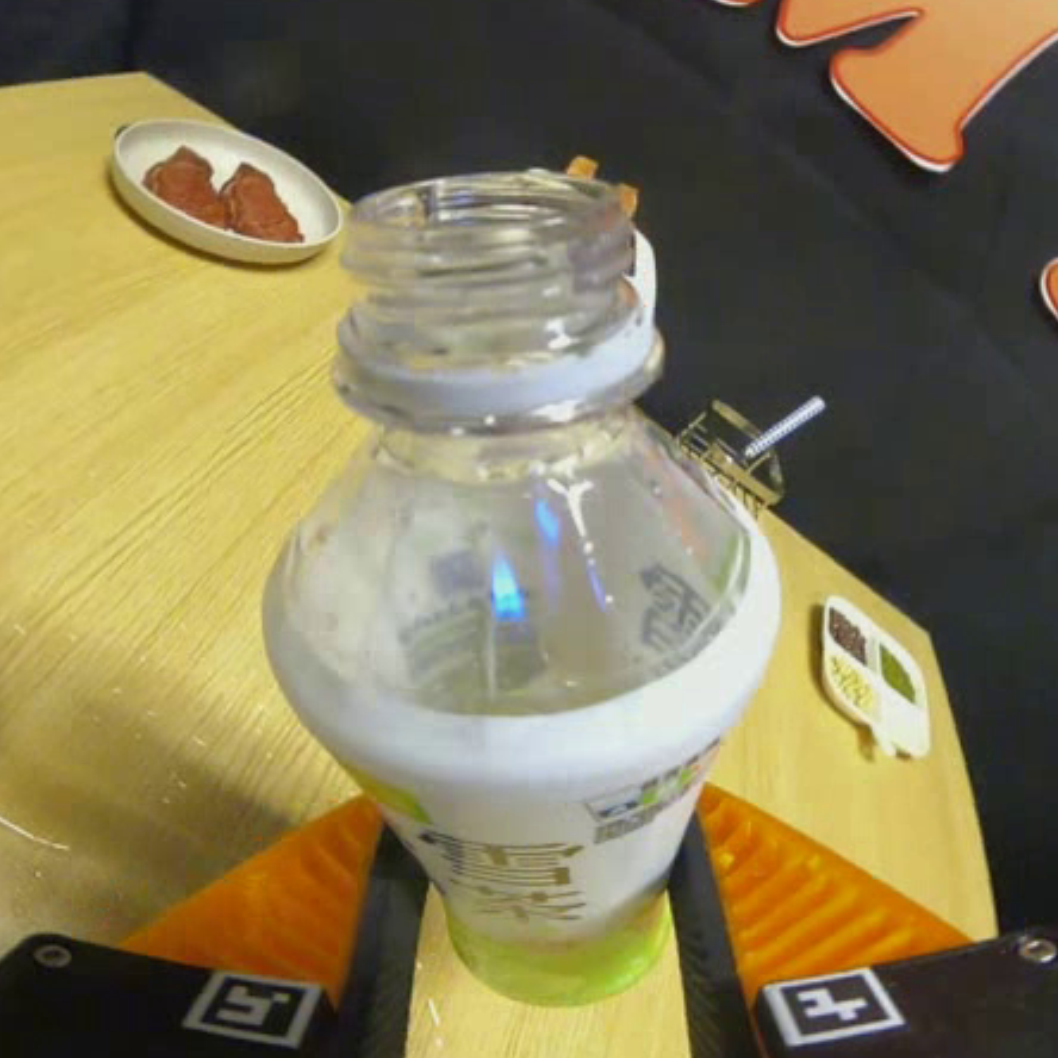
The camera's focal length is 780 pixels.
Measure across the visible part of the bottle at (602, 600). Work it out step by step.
Real size ≈ 5.6 cm
Endpoints: (293, 531), (774, 639)
Size in the image = √((774 - 293)² + (639 - 531)²) = 493 px
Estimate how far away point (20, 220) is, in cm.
42.3
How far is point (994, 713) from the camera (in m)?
0.824
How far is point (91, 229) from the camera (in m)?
0.465
